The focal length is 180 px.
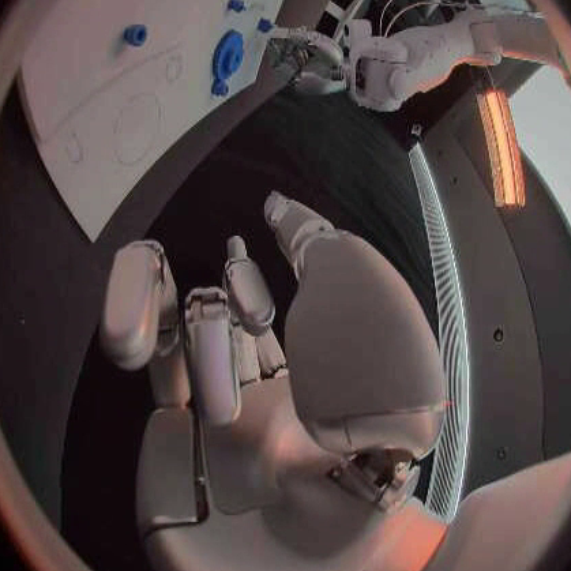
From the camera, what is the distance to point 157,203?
0.237 m

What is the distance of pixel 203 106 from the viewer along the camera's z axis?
204 millimetres

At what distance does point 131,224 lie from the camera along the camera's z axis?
19.2 cm

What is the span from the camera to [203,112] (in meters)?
0.213

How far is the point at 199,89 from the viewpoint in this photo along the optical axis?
0.562ft

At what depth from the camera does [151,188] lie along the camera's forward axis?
0.204 meters

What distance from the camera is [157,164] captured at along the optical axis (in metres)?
0.190

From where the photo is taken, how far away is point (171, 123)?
0.163 meters
